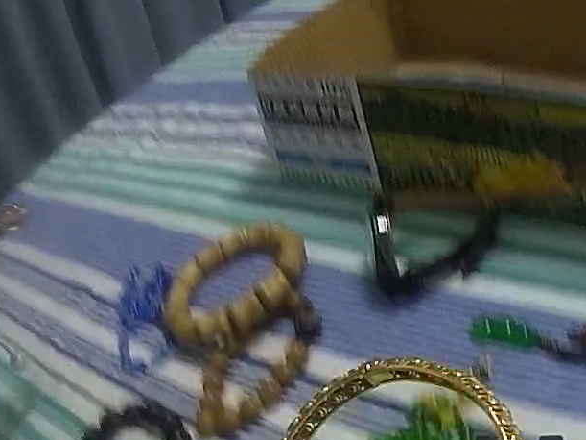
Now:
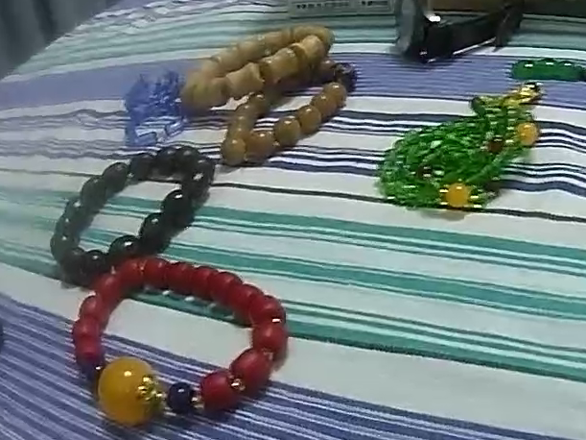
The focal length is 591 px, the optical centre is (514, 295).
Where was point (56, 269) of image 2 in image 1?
out of view
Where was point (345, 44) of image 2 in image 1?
[324, 247]
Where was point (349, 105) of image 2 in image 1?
[311, 365]
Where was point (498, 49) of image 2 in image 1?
[466, 280]
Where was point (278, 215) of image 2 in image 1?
out of view
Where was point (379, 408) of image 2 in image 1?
out of view
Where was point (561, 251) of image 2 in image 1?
out of view
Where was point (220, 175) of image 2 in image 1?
out of view
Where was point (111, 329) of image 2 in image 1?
out of view
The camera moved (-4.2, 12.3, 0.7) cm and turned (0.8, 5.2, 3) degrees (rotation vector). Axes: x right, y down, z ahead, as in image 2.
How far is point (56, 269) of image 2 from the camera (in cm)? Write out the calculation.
Same point in image 1: out of view, so can't triangulate
Depth by eye ≈ 16.9 cm
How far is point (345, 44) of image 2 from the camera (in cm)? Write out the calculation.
Same point in image 1: (324, 247)
Lens distortion: too large to triangulate
Depth by eye ≈ 29.7 cm
